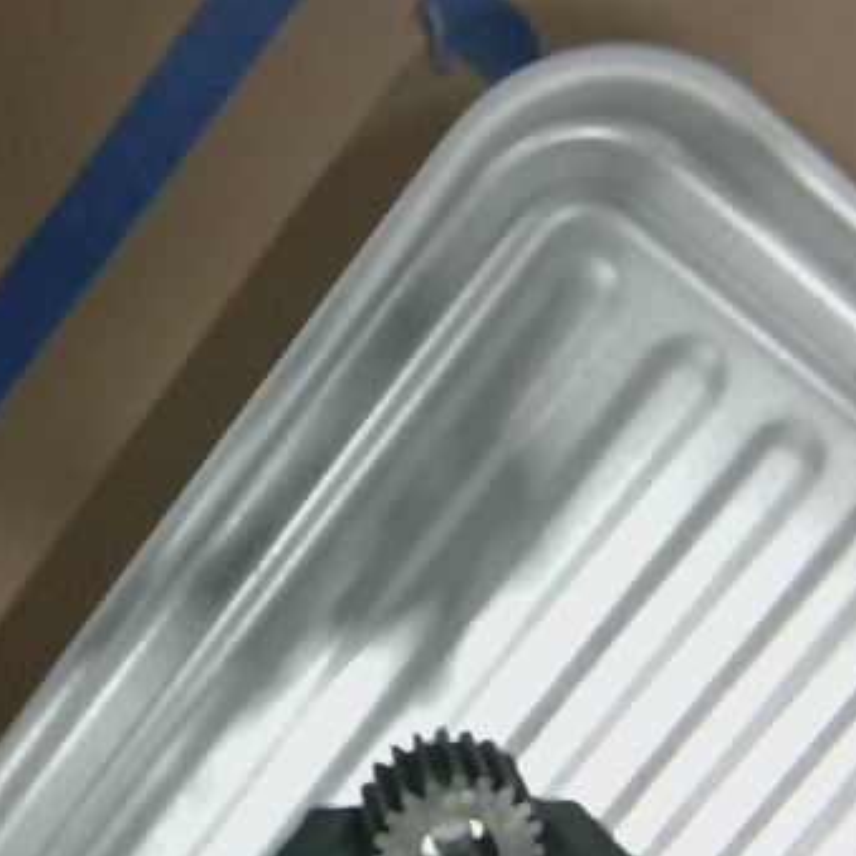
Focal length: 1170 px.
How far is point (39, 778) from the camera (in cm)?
17.1
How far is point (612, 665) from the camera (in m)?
0.177
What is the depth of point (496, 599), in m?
0.173
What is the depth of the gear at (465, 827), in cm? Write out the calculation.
Actual size ~ 1.9 cm
Edge pixels: (372, 838), (536, 820)
Apparent size = sqrt((536 - 372)**2 + (838 - 820)**2) = 165 px
Depth = focal length * actual size / apparent size = 1170 * 1.9 / 165 = 13.5 cm
